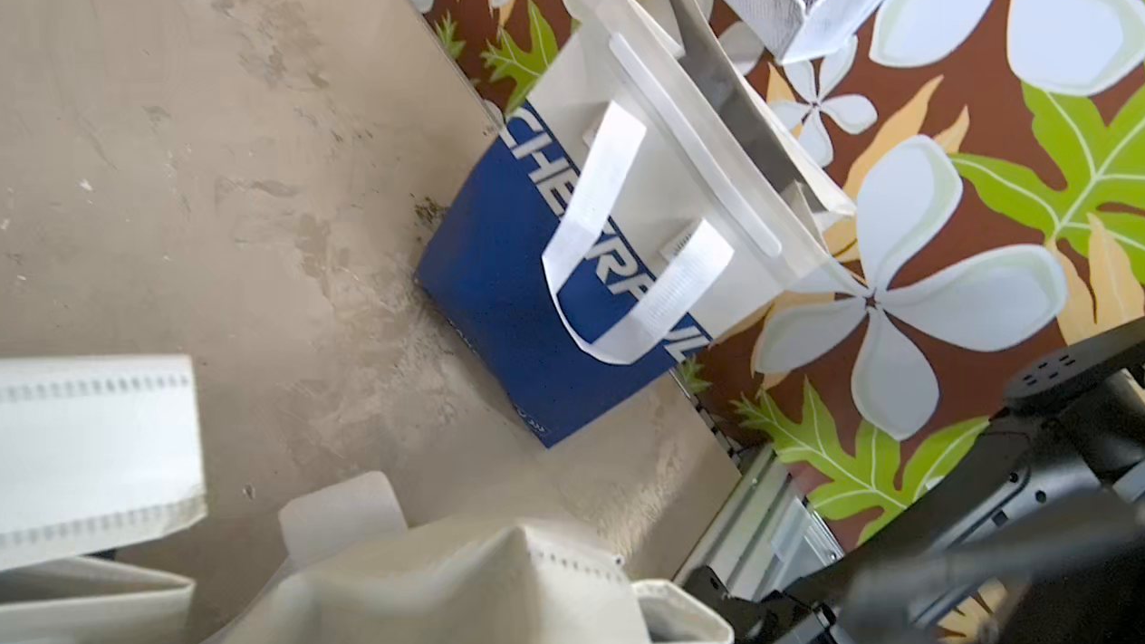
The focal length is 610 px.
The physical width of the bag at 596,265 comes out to 0.260 meters.
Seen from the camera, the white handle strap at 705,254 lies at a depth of 0.352 meters.
